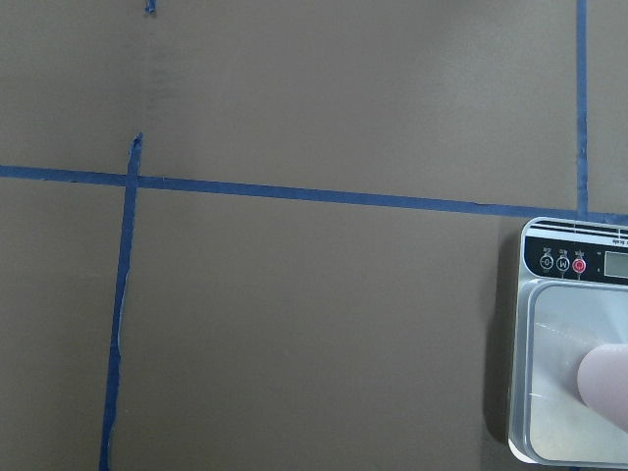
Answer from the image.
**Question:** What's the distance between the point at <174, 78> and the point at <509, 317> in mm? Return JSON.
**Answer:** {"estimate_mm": 361}

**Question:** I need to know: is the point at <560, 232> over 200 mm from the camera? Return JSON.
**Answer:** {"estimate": true}

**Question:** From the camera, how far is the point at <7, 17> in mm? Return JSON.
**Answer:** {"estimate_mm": 388}

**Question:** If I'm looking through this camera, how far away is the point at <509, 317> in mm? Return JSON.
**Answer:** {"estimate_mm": 405}

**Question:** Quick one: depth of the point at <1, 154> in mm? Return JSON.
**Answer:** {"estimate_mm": 379}

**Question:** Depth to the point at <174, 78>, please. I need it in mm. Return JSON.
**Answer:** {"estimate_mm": 396}

